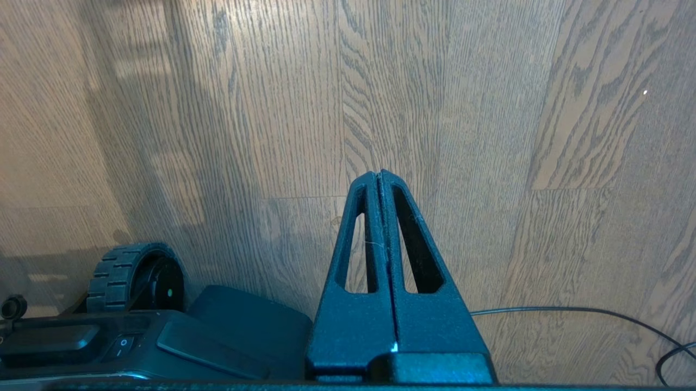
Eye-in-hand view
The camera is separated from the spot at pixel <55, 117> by 45.0 cm.
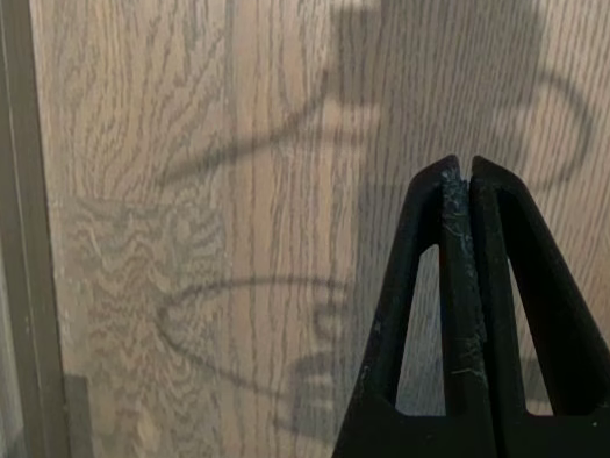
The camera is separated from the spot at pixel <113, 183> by 51.4 cm.
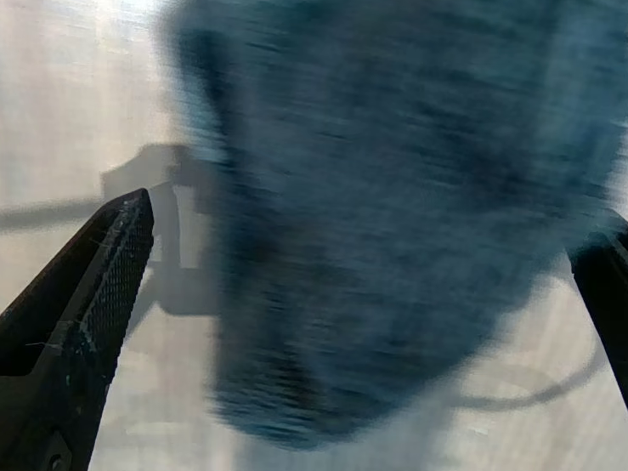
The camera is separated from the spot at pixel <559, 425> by 19.4 cm.
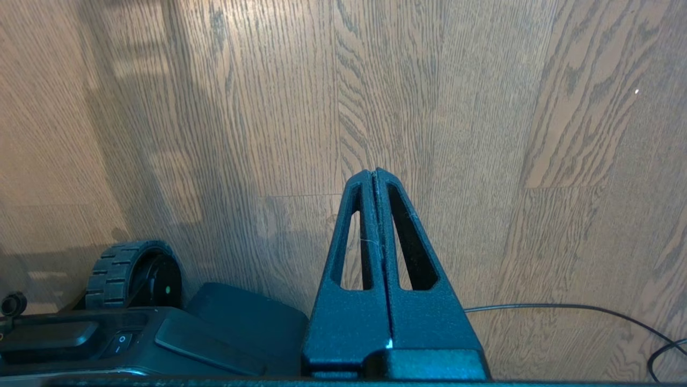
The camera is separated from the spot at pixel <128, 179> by 49.2 cm.
